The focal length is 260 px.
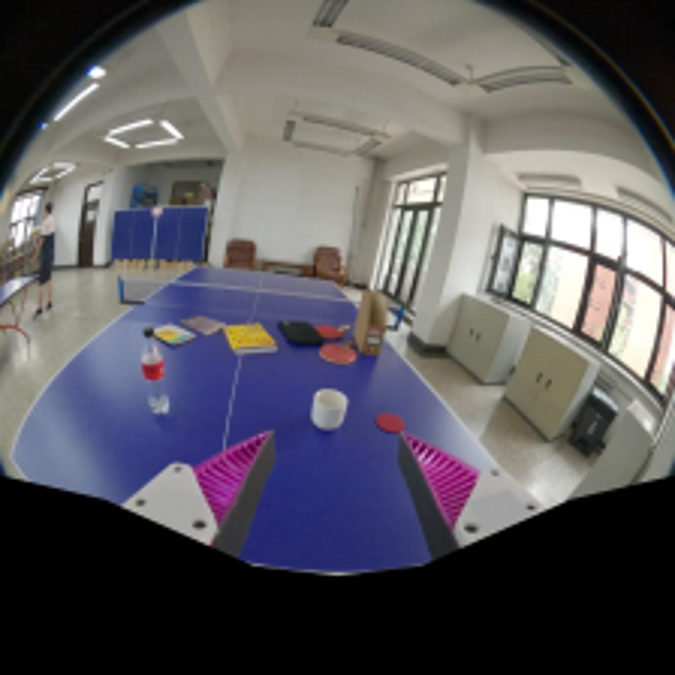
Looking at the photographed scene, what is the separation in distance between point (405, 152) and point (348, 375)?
5.910m

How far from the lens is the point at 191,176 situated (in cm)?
653.0

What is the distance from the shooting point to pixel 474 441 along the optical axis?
0.717m

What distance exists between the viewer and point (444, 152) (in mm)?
3447

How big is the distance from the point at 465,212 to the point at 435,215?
1.570 meters

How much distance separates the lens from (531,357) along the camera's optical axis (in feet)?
7.426

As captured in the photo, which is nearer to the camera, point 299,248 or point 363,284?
point 299,248

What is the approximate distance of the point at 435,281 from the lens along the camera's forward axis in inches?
135.16

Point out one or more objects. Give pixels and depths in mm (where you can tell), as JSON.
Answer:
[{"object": "yellow book", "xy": [251, 339], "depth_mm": 1088}, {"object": "white cup", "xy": [329, 408], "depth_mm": 643}, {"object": "white paper", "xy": [176, 332], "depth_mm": 1002}, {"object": "blue table", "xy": [287, 483], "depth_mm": 493}, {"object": "clear water bottle", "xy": [155, 375]}, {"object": "small red cap", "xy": [387, 423], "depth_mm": 751}]

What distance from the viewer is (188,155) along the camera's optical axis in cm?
457.5

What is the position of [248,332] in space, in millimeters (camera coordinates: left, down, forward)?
(403, -17, 1146)

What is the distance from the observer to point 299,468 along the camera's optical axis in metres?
0.542

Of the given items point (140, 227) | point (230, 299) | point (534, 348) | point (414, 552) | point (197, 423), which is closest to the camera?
point (414, 552)

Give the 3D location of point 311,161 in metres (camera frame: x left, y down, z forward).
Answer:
(0.657, -4.420, 5.555)

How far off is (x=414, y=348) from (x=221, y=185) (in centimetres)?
551.2

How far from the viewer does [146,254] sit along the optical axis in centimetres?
516.1

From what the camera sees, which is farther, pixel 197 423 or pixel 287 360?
pixel 287 360

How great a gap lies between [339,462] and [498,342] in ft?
9.251
